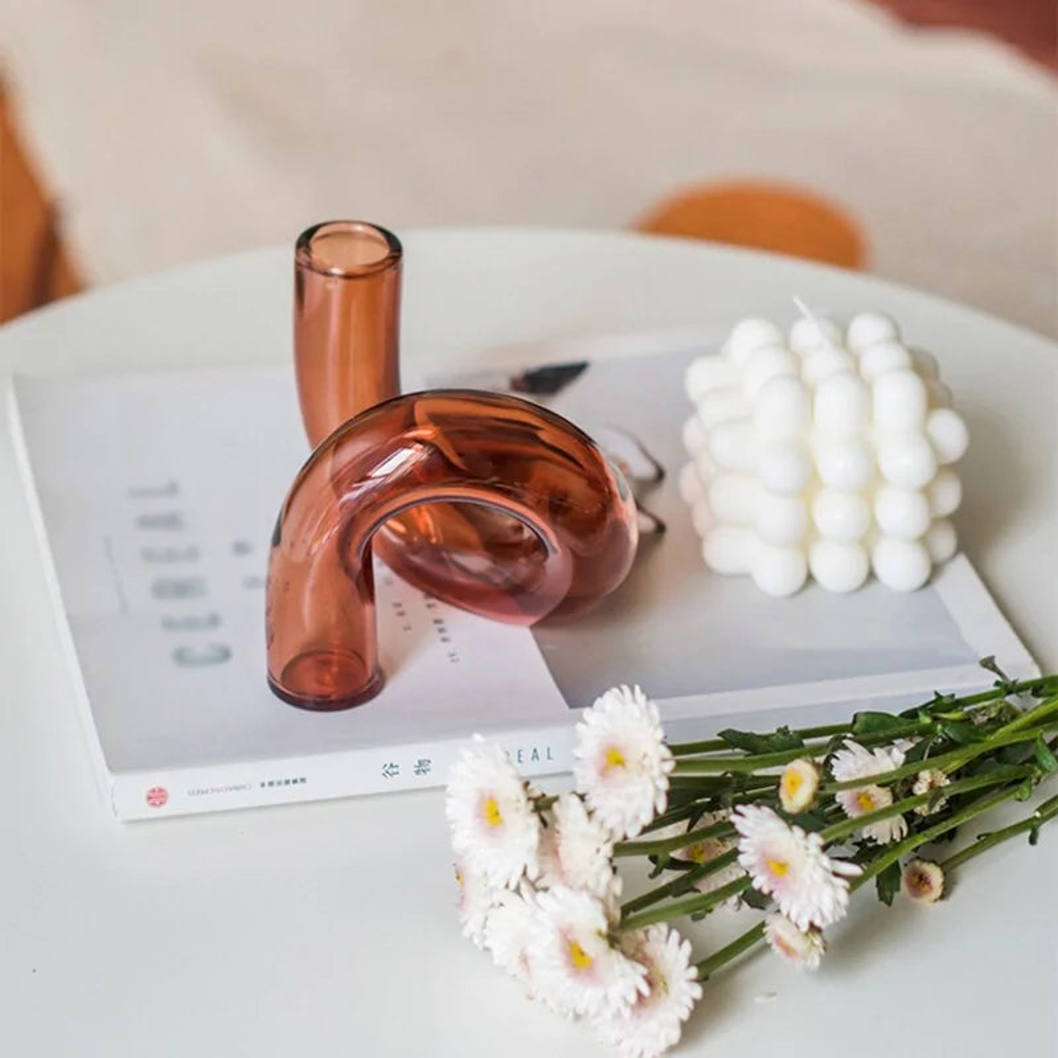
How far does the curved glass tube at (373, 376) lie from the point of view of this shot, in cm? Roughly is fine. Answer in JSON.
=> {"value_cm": 69}
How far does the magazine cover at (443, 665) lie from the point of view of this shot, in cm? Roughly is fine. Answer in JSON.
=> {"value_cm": 65}
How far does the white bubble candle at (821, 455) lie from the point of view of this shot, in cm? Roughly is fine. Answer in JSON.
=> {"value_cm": 67}
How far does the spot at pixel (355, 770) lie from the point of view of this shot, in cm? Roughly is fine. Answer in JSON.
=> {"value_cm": 62}
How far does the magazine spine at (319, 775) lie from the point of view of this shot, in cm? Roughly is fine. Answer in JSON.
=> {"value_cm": 62}
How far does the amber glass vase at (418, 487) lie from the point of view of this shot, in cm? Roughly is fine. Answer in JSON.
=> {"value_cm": 62}
